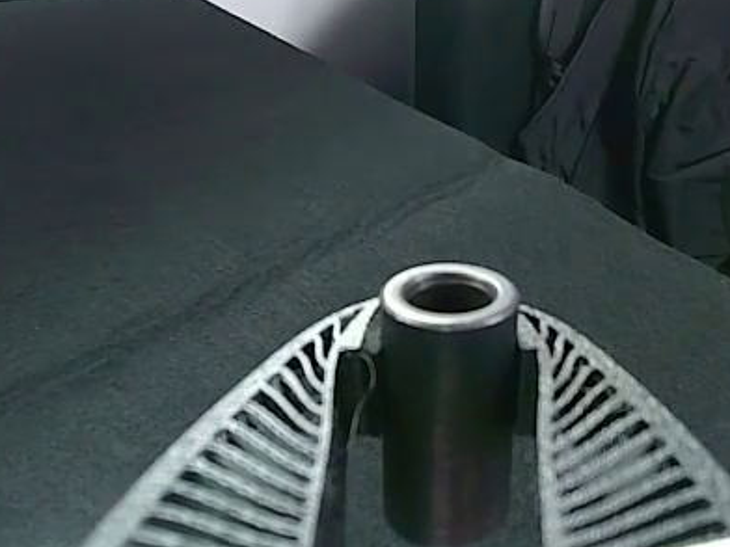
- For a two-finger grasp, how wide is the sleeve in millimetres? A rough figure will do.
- 20 mm
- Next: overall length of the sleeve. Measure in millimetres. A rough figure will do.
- 41 mm
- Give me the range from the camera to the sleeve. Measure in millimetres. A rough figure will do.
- 117 mm
